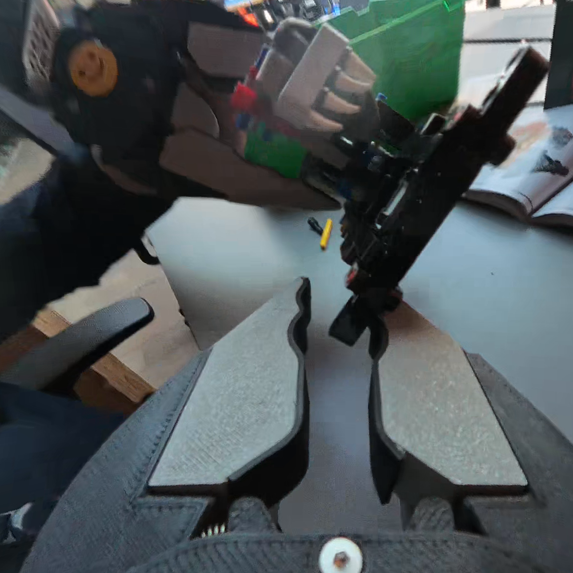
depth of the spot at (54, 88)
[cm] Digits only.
21.7
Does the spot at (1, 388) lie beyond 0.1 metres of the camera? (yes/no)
Yes
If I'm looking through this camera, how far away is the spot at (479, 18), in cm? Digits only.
66.6
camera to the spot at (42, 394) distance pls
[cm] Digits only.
36.6
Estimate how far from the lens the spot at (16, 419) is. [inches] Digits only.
12.9
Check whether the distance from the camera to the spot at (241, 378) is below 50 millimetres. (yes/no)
No
